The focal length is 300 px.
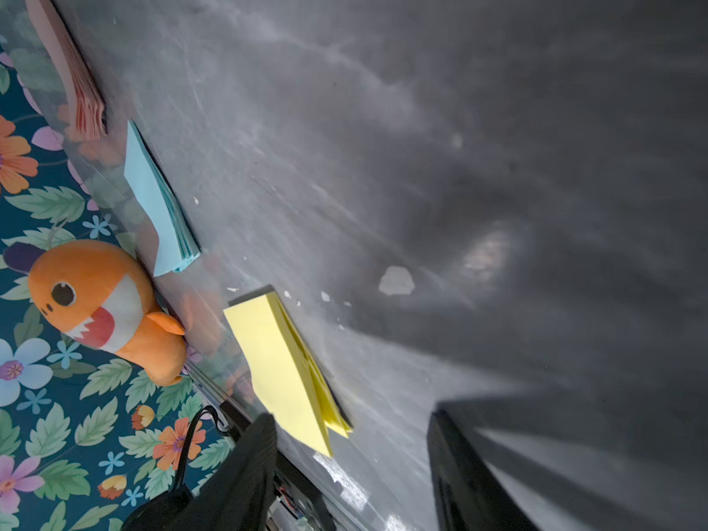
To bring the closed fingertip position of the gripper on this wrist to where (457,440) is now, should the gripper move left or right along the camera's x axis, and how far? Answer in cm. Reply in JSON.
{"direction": "right", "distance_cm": 3.1}

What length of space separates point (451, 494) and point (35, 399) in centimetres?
61.8

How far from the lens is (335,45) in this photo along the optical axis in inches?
2.37

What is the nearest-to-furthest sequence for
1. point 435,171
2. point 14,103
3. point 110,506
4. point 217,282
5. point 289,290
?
point 435,171, point 289,290, point 217,282, point 14,103, point 110,506

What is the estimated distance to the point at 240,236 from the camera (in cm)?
13.0

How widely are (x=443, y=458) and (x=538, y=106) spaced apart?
8.2cm

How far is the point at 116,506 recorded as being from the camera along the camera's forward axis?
0.511 m

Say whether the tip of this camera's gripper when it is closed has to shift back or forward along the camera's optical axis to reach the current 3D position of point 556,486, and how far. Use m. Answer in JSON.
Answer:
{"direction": "back", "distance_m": 0.019}

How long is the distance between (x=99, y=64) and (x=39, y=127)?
0.397m

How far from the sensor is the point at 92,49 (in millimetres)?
147

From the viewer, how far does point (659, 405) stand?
2.10 inches

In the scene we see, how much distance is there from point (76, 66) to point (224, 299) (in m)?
0.147

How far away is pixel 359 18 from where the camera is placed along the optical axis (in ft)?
0.180

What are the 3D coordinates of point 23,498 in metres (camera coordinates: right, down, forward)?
(-0.490, 0.320, 0.427)

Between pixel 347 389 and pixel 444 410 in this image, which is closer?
pixel 444 410

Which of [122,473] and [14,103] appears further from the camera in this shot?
[122,473]

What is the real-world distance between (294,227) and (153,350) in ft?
1.213

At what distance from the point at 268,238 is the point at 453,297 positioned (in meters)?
0.074

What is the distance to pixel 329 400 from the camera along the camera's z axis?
0.465ft

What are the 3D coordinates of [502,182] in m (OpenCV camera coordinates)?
(0.025, -0.013, 0.053)

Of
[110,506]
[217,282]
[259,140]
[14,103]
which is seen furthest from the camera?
[110,506]

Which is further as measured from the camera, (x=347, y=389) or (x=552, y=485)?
(x=347, y=389)

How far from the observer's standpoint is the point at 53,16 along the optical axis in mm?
151

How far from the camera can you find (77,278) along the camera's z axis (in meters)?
0.293

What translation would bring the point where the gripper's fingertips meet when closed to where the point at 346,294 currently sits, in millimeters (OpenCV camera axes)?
(1, -40, 2)

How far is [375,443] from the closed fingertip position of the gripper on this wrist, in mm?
50

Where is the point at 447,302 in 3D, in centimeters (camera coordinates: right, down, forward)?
(2.2, 0.8, 7.3)
